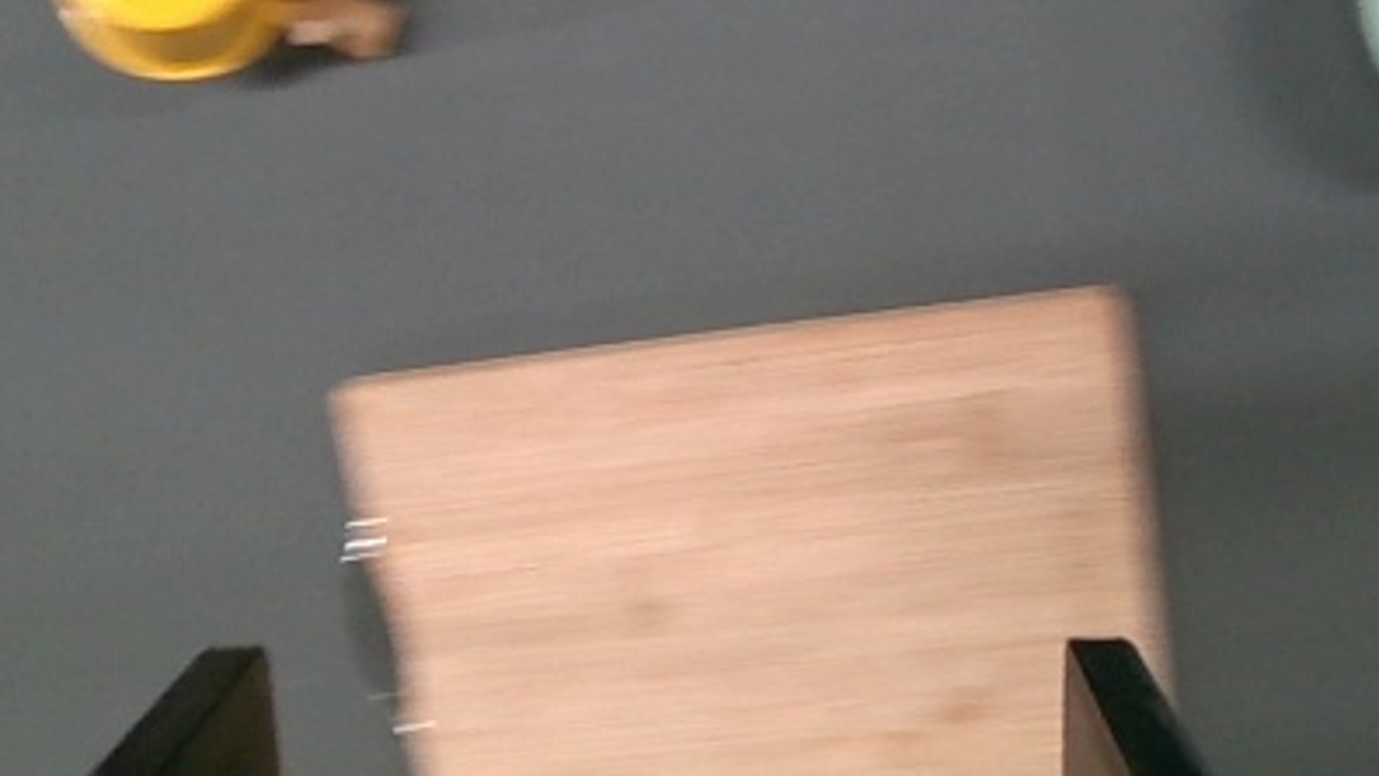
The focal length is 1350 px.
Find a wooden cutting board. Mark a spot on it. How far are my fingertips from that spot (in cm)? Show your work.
Where the fingertips would meet: at (674, 729), depth ≈ 16.4 cm
Wooden cutting board: at (729, 589), depth ≈ 58.5 cm
Forward = object depth - fingertip depth = 58.5 - 16.4 = 42.1 cm
Right of the fingertips ≈ -0.3 cm
Down from the fingertips ≈ 9.8 cm
Total distance = √(forward² + right² + down²) = √(42.1² + (-0.3)² + 9.8²) = 43.2 cm
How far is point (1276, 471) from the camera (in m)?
0.562
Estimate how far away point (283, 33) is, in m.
0.568
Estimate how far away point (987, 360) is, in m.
0.551
